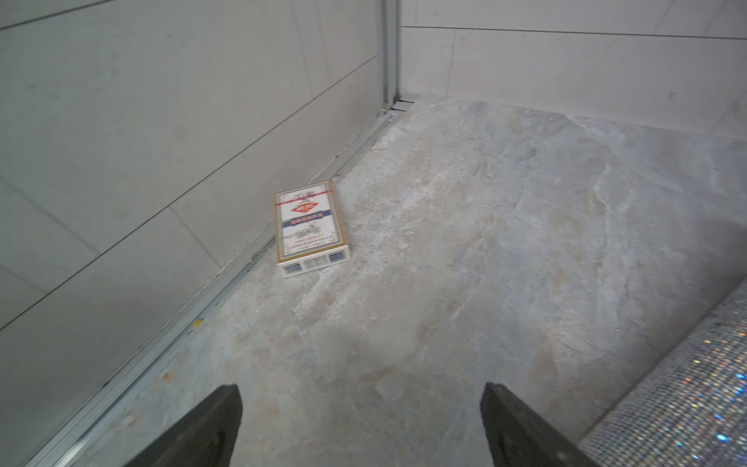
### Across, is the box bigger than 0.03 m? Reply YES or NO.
YES.

